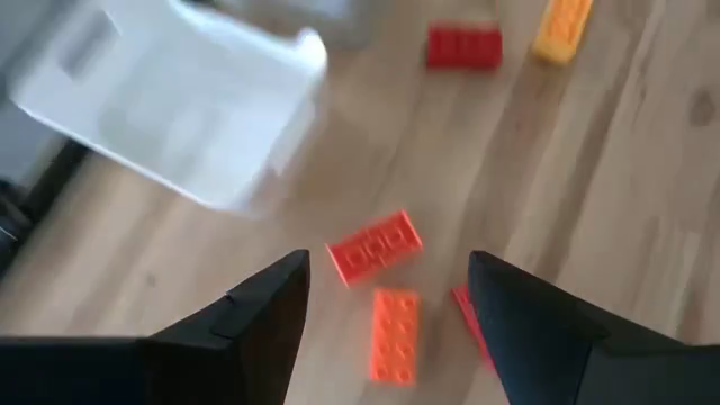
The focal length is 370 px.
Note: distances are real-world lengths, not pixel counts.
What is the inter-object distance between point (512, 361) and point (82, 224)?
0.35 metres

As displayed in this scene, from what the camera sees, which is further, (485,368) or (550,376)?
(485,368)

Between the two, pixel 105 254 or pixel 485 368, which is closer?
pixel 485 368

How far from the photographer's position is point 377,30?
0.34 m

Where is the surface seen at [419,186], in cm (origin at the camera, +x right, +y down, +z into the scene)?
(4.7, -1.6, 30.2)

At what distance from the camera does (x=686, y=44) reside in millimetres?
319

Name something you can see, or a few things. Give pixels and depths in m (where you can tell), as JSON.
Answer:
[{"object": "red block", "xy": [464, 304]}, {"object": "orange-red block", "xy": [374, 246], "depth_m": 0.273}, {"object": "orange block", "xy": [394, 333], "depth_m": 0.257}]

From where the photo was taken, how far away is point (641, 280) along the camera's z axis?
0.900 feet

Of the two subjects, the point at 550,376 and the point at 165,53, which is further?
the point at 165,53

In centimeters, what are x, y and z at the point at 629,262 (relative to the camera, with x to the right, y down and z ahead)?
(20.6, 4.4, 27.8)

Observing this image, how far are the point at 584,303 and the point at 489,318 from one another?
0.03m

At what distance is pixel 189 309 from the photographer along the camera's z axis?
287 millimetres

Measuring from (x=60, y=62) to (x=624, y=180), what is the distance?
446 mm

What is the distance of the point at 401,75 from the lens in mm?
327

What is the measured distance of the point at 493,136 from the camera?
309mm

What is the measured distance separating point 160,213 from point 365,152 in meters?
0.18

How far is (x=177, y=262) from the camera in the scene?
0.30m

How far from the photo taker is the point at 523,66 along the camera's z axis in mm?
323
